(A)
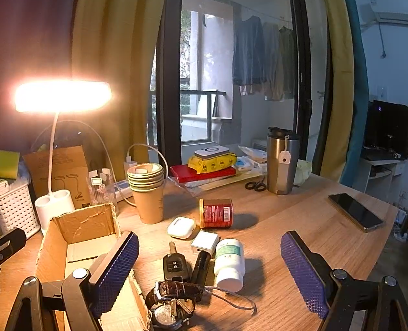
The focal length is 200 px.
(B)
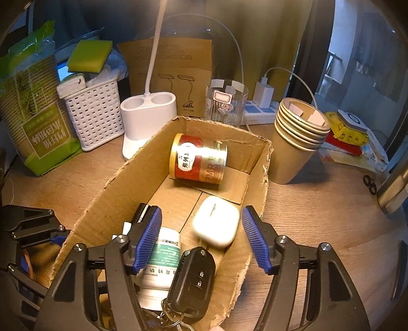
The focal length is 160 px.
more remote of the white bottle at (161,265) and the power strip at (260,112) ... the power strip
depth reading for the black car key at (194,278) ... 10.1 centimetres
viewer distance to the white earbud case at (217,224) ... 14.1 centimetres
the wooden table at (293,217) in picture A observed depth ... 38.8 centimetres
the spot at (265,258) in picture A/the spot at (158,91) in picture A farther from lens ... the spot at (158,91) in picture A
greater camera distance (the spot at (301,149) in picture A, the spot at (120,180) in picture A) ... the spot at (301,149) in picture A
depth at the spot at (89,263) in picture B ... 5.5 centimetres
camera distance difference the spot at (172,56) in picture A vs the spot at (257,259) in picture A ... 33.9 centimetres
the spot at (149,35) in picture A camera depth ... 44.9 centimetres
